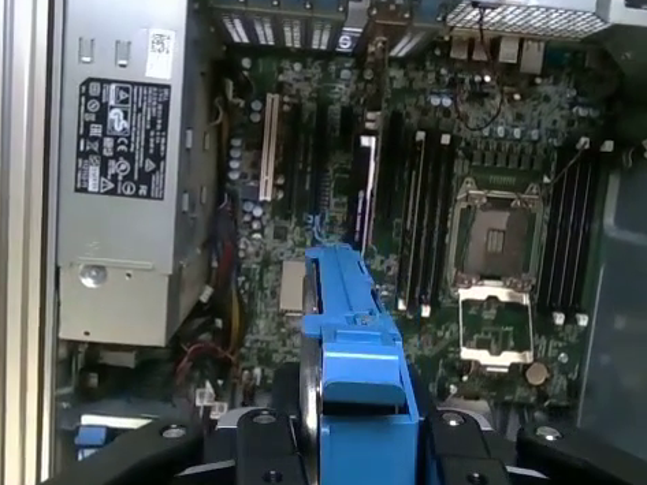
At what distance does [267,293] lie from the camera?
18.11 inches

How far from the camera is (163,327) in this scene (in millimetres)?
313

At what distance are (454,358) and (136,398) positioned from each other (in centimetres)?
26.9

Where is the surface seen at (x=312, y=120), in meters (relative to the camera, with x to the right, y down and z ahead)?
(-0.009, -0.100, 0.441)

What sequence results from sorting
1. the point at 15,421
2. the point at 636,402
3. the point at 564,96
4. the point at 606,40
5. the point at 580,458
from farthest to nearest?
the point at 15,421
the point at 564,96
the point at 636,402
the point at 606,40
the point at 580,458

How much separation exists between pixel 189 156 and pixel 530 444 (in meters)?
0.266

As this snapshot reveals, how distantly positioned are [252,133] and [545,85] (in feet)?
0.805

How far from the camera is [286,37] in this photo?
39.1 centimetres

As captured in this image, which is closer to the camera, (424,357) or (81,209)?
(81,209)

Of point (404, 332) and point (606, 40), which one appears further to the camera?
point (404, 332)

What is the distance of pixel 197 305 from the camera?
0.422 metres

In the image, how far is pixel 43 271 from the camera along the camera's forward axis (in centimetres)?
30.4

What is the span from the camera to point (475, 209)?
0.458 metres

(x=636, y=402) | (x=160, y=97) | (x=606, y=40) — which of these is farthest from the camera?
(x=636, y=402)

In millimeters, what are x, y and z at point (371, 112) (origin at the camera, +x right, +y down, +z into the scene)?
(34, -93, 384)

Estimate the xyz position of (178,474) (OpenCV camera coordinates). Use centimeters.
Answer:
(-2.8, 4.4, 10.3)

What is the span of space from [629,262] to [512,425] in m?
0.178

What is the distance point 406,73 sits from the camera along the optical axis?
44.0 centimetres

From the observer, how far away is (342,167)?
0.448 meters

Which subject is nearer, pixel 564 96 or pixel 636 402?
pixel 636 402

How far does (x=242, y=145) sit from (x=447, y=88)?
17.5 centimetres

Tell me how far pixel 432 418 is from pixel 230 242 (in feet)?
0.932

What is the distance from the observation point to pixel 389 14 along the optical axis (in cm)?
32.7
